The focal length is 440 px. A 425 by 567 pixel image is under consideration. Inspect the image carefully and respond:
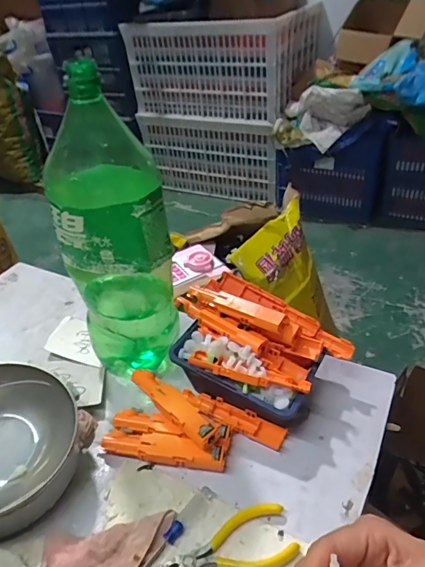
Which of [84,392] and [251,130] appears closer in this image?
[84,392]

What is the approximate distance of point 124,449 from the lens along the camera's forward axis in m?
0.419

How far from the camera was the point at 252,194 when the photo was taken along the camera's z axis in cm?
204.2

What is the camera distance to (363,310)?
153.1 centimetres

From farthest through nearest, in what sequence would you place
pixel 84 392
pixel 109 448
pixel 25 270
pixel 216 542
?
pixel 25 270 → pixel 84 392 → pixel 109 448 → pixel 216 542

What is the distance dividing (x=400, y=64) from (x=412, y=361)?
3.051ft

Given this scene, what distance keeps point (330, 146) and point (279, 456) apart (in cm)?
144.6

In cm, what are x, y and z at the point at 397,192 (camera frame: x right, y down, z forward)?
(73.4, -36.3, 173.3)

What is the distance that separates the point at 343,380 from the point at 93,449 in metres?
0.276

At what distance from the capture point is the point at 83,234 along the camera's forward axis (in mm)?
392

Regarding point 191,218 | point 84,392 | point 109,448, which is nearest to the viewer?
point 109,448

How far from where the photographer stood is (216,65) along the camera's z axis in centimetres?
164.7

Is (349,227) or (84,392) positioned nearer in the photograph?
(84,392)

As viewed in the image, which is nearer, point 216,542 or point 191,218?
point 216,542

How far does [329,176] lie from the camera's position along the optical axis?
175.7 cm

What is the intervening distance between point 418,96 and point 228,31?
66.5cm

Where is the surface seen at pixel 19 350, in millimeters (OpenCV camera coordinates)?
(-244, 85, 552)

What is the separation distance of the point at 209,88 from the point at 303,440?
5.292 feet

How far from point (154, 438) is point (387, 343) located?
45.68 inches

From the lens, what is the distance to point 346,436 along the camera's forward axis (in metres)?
0.430

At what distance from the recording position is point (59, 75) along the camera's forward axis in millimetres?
1892

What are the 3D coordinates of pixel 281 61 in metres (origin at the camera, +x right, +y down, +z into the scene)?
(0.245, -0.786, 1.542)

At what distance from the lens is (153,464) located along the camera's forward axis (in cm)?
41.6
